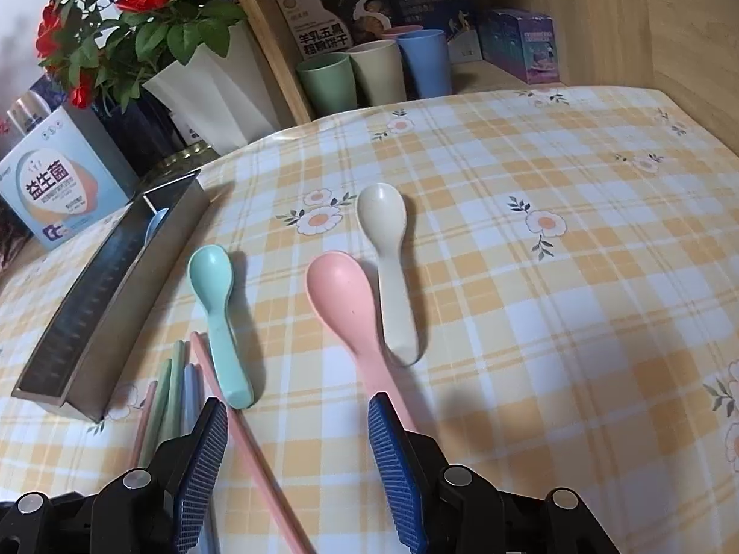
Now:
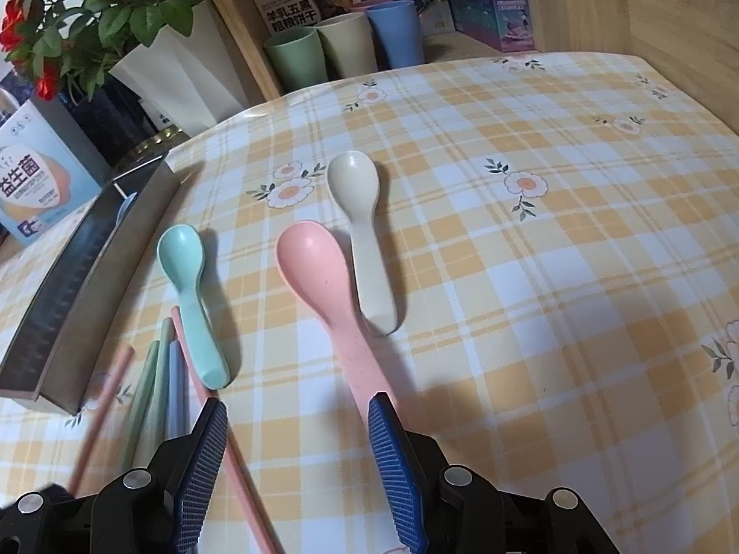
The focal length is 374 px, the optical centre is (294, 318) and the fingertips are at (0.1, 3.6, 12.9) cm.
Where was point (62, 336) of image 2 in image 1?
[90, 346]
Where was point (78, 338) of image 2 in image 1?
[104, 348]
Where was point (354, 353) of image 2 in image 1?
[377, 381]
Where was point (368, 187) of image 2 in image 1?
[396, 220]
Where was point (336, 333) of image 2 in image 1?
[361, 361]
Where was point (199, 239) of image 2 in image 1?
[229, 261]
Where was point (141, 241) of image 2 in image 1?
[170, 257]
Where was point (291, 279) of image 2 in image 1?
[319, 308]
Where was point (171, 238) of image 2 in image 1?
[201, 259]
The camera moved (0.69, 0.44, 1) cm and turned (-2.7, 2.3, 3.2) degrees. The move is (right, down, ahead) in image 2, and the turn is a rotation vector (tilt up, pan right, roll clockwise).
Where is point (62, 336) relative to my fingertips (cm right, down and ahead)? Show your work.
Same point in image 1: (90, 346)
Lens distortion: too large to triangulate
Estimated depth ≈ 22.2 cm
Right of the camera ≈ -16.0 cm
Down from the camera ≈ 1.2 cm
Offset = (right, down, depth) - fingertips = (-16.0, 1.2, 22.2) - (0.1, 3.6, 12.9) = (-16.1, -2.4, 9.3) cm
Between the fingers? no
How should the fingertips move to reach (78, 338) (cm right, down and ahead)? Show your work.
Same point in image 1: (104, 348)
Lens distortion: too large to triangulate
Estimated depth ≈ 23.8 cm
Right of the camera ≈ -15.7 cm
Down from the camera ≈ 1.4 cm
Offset = (right, down, depth) - fingertips = (-15.7, 1.4, 23.8) - (0.1, 3.6, 12.9) = (-15.8, -2.2, 10.9) cm
Between the fingers? no
